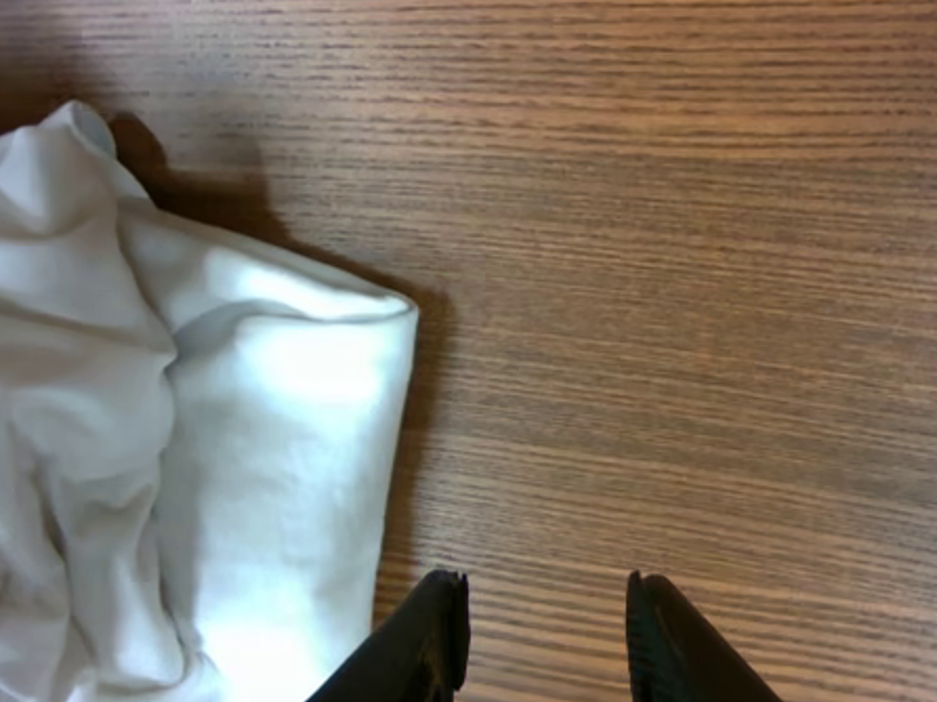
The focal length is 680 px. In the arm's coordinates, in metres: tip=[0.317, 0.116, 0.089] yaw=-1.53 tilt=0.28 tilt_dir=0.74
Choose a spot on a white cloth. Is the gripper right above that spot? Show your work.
White cloth: at (143, 373)
Going straight down, the gripper lands at: (613, 402)
Offset right in the picture: about -0.124 m
Offset up in the picture: about 0.010 m
Picture right, in the arm's axes = (cos(yaw), sin(yaw)) = (cos(-1.53), sin(-1.53)) = (0.041, -0.999)
Picture up, in the arm's axes = (-sin(yaw), cos(yaw)) = (0.999, 0.041)
Move = offset right * picture right + offset up * picture up = -0.124 * (0.041, -0.999) + 0.010 * (0.999, 0.041) = (0.005, 0.124) m
Target = tip + move = (0.317, 0.116) + (0.005, 0.124) = (0.322, 0.240) m
Distance to move = sqrt(0.005^2 + 0.124^2) = 0.124 m
Lined up (within 0.02 m)? 0.124 >= 0.02, so no
